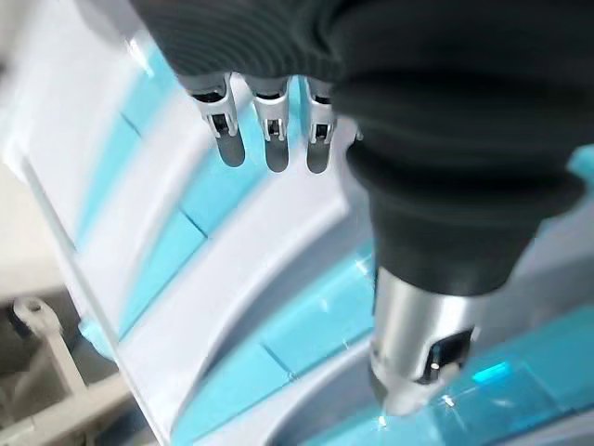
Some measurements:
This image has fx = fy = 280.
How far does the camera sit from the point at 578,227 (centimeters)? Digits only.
9.4
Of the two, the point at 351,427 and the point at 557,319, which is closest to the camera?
point at 557,319
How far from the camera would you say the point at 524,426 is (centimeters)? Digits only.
10.4
